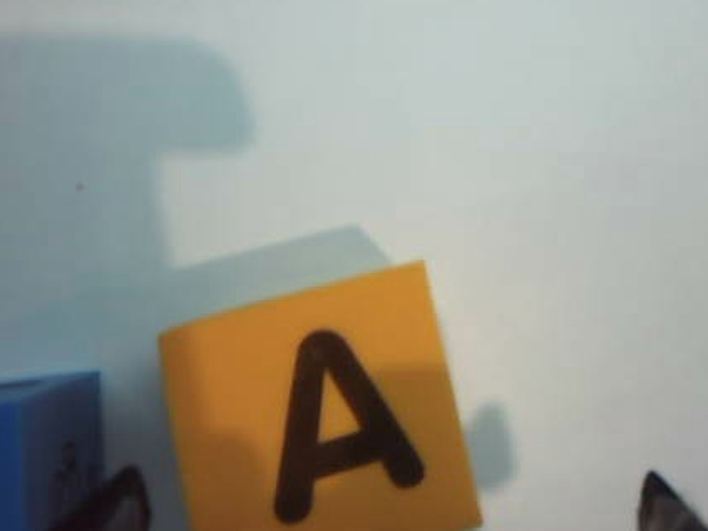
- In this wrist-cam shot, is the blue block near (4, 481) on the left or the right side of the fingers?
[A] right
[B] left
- B
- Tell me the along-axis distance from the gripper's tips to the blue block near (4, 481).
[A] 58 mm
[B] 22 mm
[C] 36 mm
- B
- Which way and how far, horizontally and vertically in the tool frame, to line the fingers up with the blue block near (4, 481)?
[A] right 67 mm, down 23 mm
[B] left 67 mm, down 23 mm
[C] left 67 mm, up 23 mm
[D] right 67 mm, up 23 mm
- B
